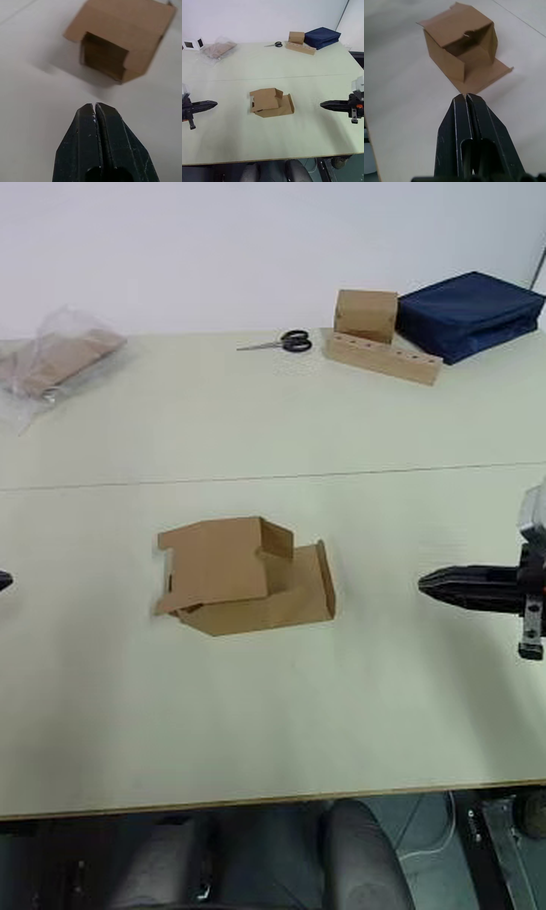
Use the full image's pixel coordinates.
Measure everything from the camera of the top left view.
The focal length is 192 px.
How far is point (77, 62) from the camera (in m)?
0.256
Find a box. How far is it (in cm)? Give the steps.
Location: (121, 31)
Endpoints: (80, 9), (157, 48)
Size in the image = √((157 - 80)² + (48 - 9)²) = 86 px
Physical size ≈ 9.7 cm
Distance from the camera = focal length × physical size / size in the image = 192 × 9.7 / 86 = 21.7 cm
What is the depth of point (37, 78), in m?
0.239
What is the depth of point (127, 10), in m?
0.221
